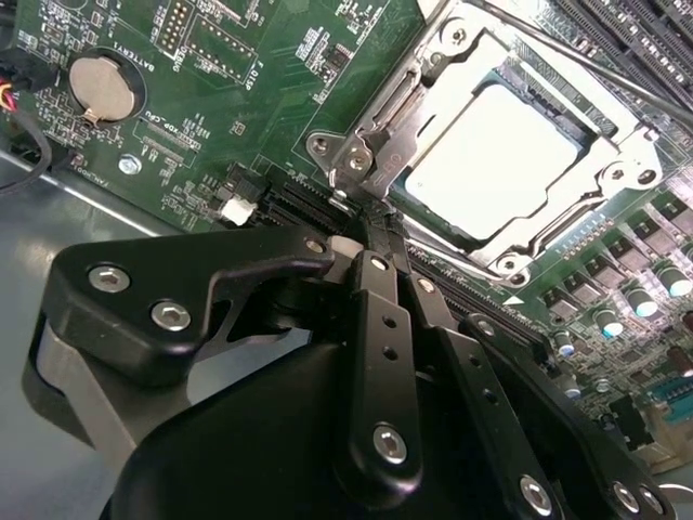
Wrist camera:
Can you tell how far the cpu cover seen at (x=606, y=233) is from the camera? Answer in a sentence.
Along the camera's viewing axis, the cpu cover seen at (x=606, y=233) is 15.6 cm out.
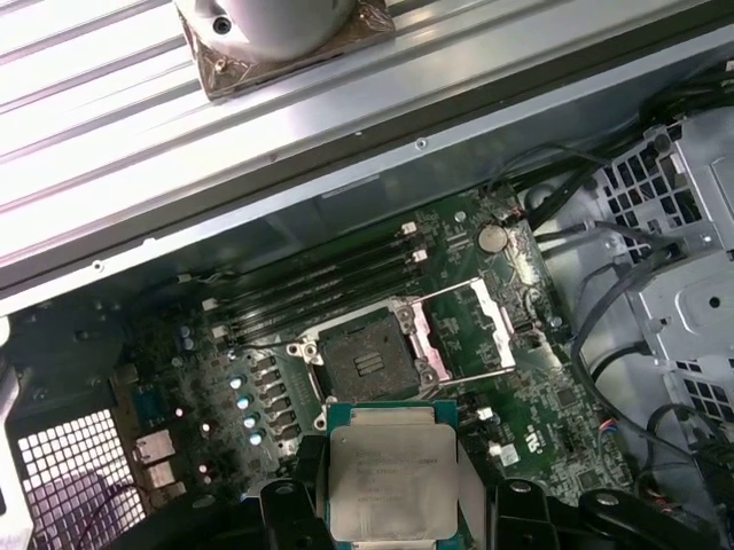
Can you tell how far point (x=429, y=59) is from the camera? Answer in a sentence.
Along the camera's viewing axis, point (x=429, y=59) is 35.7 cm out.
